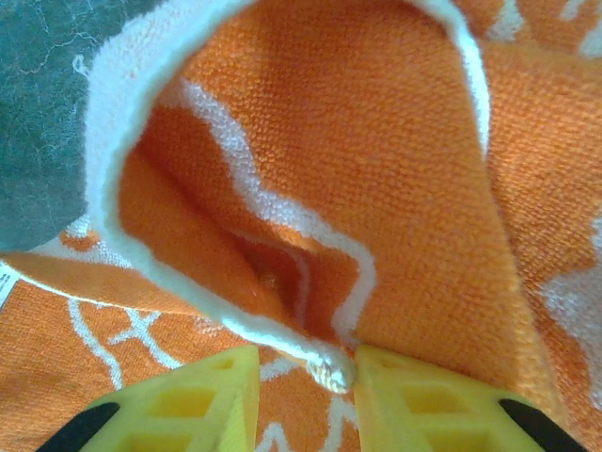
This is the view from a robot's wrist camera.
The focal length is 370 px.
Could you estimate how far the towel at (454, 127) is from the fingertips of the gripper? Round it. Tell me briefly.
Right now, the towel is 7cm from the gripper tips.

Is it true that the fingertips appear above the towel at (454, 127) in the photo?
No.

